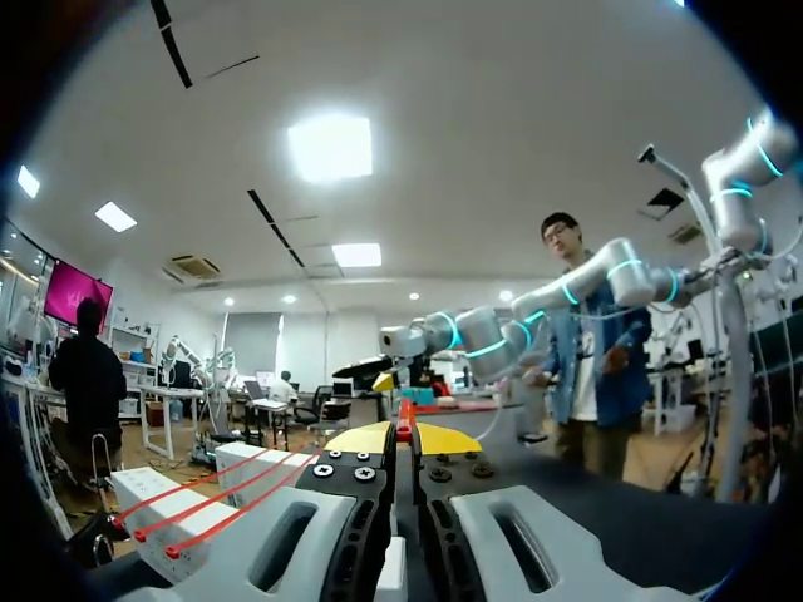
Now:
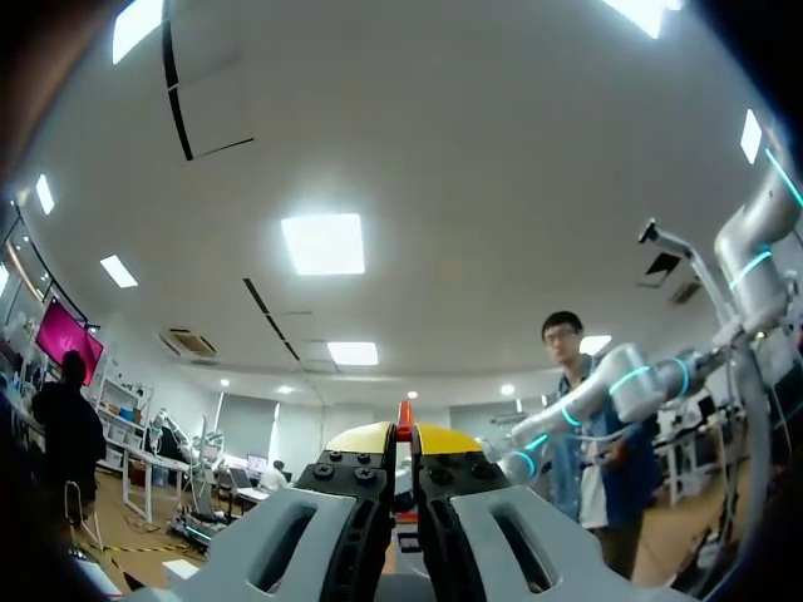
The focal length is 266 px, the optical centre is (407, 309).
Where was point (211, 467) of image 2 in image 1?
[225, 385]
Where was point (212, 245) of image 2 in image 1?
[215, 163]
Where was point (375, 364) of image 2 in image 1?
[379, 265]
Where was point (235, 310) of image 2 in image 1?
[239, 224]
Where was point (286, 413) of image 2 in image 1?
[291, 323]
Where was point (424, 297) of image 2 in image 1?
[429, 198]
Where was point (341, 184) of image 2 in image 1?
[350, 91]
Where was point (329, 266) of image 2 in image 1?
[336, 169]
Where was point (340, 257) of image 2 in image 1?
[348, 160]
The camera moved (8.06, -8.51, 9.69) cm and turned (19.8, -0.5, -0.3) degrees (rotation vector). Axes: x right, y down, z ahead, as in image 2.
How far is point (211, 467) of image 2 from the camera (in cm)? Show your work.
Match in image 1: (225, 385)
Lens distortion: too large to triangulate
Depth ≈ 195.0 cm
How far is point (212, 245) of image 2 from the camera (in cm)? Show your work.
Match in image 1: (215, 163)
Lens distortion: too large to triangulate
Depth ≈ 180.5 cm
